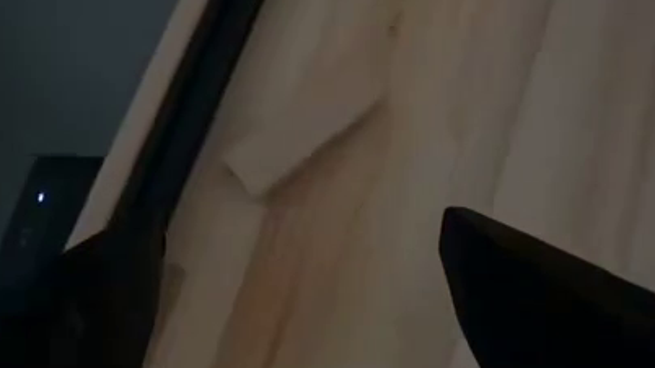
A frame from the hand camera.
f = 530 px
What is the depth gap between the gripper fingertips and the wooden block near 336,101, along the approach direction only? I need it in cm. Tell me briefly.
Answer: Roughly 13.8 cm.
what's the side-to-side gap from the fingers to the wooden block near 336,101
I need it in cm. Tell me briefly.
Answer: 2.3 cm to the right, roughly.
